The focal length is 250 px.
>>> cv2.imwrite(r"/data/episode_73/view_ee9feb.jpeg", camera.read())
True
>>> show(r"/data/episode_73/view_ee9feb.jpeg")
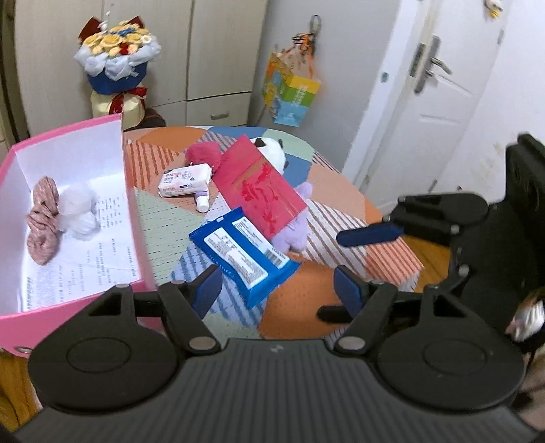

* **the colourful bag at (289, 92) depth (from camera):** 79.8 centimetres
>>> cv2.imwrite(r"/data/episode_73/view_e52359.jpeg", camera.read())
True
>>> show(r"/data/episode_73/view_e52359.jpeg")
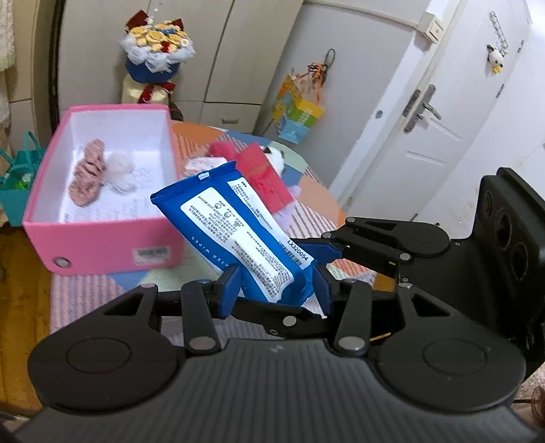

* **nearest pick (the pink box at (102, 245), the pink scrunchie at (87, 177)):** the pink box
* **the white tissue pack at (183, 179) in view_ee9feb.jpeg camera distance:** 36.0 centimetres
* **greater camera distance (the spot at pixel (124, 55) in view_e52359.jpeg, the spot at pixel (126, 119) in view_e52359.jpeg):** the spot at pixel (124, 55) in view_e52359.jpeg
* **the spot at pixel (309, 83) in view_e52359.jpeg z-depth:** 93.9 centimetres
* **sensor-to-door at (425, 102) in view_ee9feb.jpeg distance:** 77.6 centimetres
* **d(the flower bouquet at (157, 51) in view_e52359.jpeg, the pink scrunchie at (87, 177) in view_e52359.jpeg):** 55.0 centimetres
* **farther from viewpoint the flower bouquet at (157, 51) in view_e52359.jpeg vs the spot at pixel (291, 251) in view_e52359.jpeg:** the flower bouquet at (157, 51) in view_e52359.jpeg
